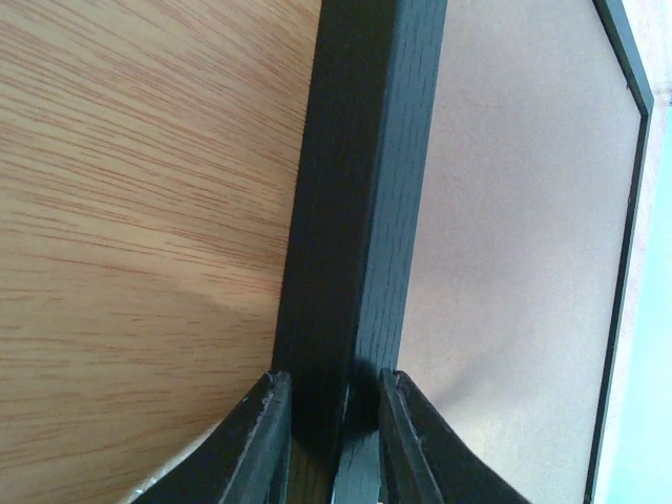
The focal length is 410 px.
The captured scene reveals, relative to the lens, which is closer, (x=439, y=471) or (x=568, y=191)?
(x=439, y=471)

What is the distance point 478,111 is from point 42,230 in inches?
5.01

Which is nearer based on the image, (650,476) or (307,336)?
(307,336)

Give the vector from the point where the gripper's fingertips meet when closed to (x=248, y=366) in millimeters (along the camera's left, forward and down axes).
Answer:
(21, 3, -6)

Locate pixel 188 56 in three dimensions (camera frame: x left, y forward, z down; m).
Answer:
(0.028, 0.080, -0.038)

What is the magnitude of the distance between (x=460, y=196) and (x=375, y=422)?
7.8 cm

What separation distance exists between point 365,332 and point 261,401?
0.081 feet

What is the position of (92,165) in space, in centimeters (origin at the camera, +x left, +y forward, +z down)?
(4.1, 7.0, -1.4)

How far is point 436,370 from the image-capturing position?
0.455 ft

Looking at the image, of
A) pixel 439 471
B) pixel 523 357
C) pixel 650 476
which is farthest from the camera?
pixel 650 476

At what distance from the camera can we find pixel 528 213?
0.180 meters

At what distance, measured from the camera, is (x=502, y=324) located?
0.568 feet

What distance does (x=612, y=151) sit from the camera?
0.274 metres

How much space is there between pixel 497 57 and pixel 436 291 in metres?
0.085

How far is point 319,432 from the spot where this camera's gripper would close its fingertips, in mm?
10

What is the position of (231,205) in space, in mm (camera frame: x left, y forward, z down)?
(22, 90, -10)

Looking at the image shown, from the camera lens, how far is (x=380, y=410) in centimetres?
8.9

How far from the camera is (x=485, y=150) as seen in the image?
0.474ft

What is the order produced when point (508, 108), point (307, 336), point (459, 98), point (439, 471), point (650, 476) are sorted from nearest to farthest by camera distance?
point (439, 471)
point (307, 336)
point (459, 98)
point (508, 108)
point (650, 476)

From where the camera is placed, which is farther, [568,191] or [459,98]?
[568,191]

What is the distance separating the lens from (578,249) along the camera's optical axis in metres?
0.241

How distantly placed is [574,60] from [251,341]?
20.8cm

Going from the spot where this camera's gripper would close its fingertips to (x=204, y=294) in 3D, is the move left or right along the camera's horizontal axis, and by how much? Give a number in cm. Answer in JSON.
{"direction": "left", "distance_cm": 2.8}

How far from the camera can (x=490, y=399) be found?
173 mm

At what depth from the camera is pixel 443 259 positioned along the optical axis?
0.133 m

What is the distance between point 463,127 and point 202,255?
0.093 m

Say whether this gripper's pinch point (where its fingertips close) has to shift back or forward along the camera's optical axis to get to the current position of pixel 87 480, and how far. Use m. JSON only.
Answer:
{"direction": "back", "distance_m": 0.021}
